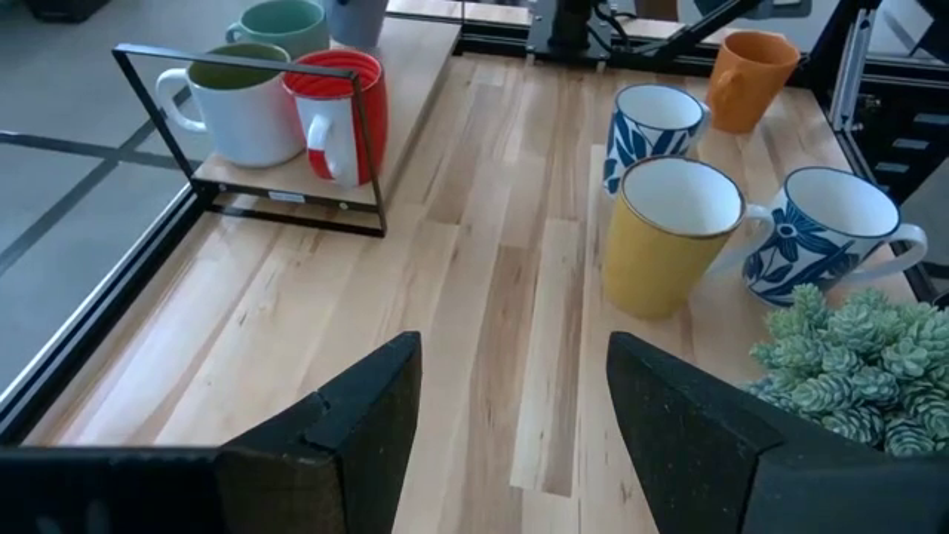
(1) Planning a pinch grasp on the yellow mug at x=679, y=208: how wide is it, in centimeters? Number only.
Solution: 12.8
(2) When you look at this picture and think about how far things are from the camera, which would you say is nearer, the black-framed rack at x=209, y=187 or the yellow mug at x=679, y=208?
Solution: yellow mug
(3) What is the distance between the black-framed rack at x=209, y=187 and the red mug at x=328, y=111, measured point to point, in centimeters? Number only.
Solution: 19.4
